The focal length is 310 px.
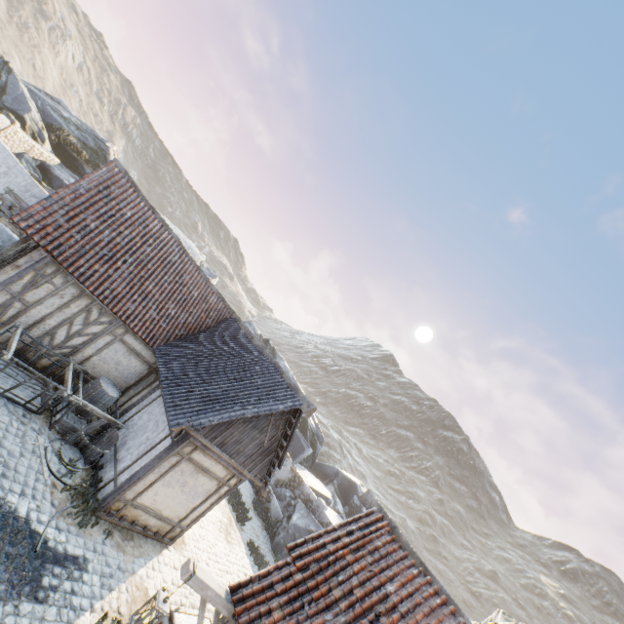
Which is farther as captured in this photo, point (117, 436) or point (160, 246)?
point (160, 246)

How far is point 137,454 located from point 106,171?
936cm

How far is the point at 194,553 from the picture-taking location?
1062cm

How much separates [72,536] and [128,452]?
2.29 meters

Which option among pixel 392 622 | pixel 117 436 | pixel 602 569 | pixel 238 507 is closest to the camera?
pixel 392 622

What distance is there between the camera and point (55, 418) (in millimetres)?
8977

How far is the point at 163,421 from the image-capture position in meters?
9.58

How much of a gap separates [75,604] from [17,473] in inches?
119

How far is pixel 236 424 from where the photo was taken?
367 inches

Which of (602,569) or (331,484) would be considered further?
(602,569)

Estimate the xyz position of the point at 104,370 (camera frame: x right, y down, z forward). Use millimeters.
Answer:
(-7185, 2012, 10820)

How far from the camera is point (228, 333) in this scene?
13.5m

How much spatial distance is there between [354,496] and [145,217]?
2724 cm

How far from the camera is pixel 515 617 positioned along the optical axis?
48625 mm

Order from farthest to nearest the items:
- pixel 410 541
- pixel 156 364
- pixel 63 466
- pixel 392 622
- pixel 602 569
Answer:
pixel 602 569
pixel 410 541
pixel 156 364
pixel 63 466
pixel 392 622

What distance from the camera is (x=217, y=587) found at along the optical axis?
530 cm

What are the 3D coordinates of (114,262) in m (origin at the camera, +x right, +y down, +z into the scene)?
(-6.60, -1.65, 10.44)

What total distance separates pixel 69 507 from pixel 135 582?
97.9 inches

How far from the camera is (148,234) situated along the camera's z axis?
11.8 metres

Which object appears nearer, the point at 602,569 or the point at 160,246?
the point at 160,246

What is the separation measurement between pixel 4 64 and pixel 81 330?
69.9ft

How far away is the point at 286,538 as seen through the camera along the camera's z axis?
16906 mm

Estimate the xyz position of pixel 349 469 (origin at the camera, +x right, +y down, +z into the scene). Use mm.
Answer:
(5986, 25108, 49750)
